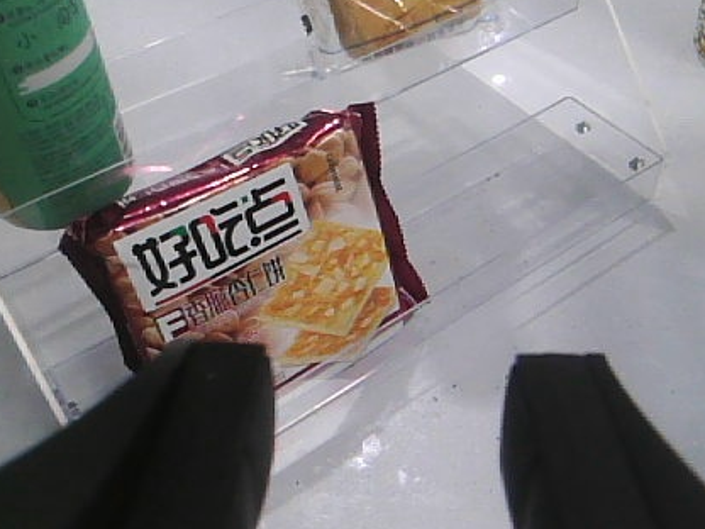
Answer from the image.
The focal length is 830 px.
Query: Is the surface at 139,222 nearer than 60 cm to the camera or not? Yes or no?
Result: Yes
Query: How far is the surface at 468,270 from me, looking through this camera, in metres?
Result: Around 0.473 m
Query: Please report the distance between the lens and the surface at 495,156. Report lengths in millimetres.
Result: Around 535 mm
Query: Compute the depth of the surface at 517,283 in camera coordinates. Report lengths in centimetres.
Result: Around 46.4 cm
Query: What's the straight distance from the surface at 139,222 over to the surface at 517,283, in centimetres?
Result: Around 22.1 cm
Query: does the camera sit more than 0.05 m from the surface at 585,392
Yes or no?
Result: Yes
